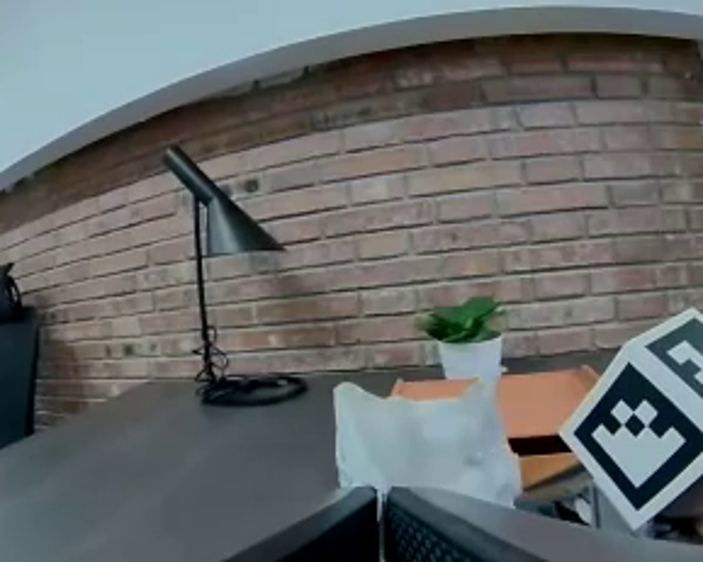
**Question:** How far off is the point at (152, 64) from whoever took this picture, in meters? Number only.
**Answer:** 0.74

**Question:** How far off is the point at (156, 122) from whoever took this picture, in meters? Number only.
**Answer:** 0.91

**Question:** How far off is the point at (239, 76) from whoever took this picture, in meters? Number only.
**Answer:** 0.75

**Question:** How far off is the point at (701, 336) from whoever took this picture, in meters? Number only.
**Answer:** 0.14

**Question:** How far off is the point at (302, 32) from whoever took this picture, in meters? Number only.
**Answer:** 0.65

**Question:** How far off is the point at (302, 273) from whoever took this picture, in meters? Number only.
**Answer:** 0.84

